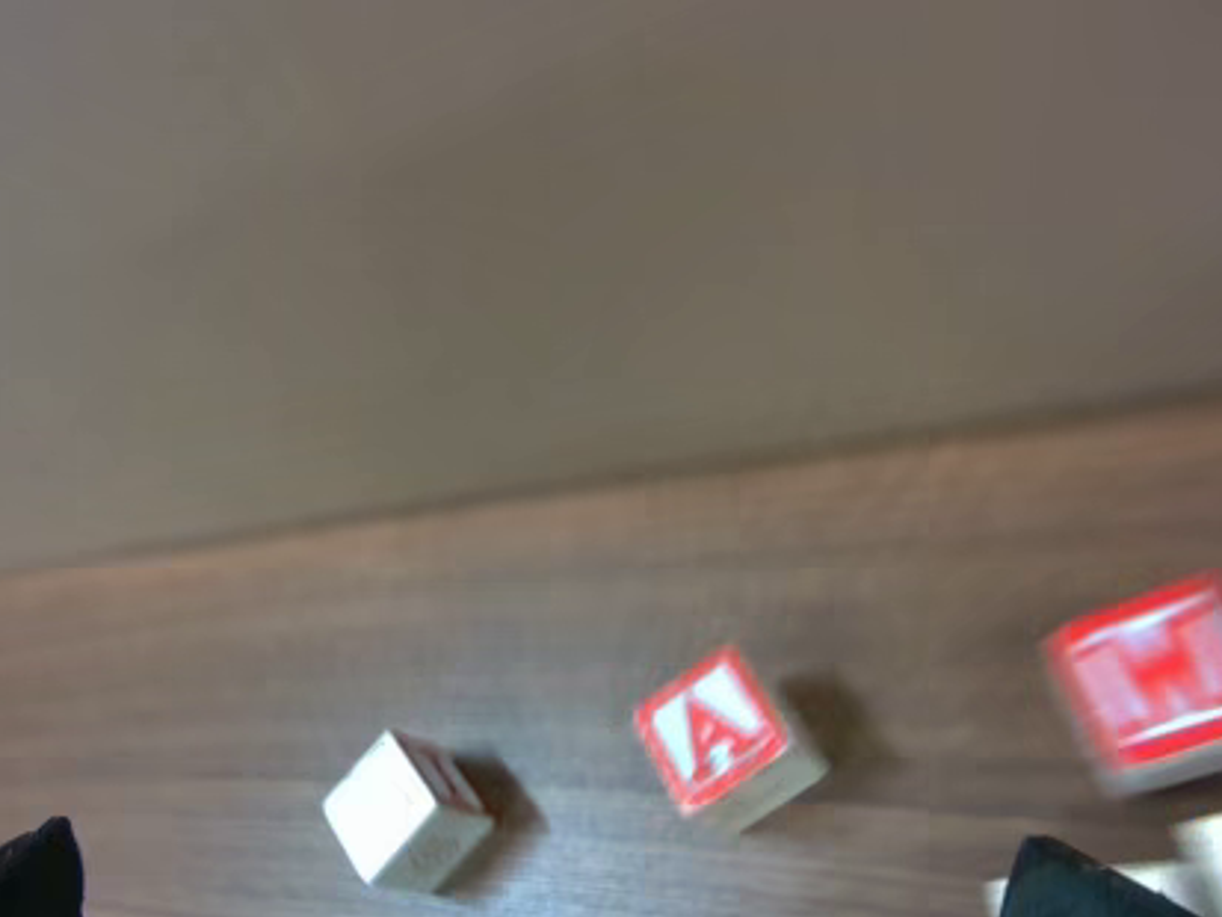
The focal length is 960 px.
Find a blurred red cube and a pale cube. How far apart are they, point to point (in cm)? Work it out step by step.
Blurred red cube: pixel (1173, 681), depth ≈ 17.9 cm
Pale cube: pixel (406, 806), depth ≈ 26.4 cm
Offset in the image plane ≈ 16.3 cm
Depth offset = 26.4 - 17.9 = 8.5 cm
Total distance = √(offset in the image plane² + depth offset²) = √(16.3² + 8.5²) = 18.4 cm
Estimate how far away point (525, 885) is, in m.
0.27
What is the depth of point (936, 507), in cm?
24.8
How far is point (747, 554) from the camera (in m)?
0.27
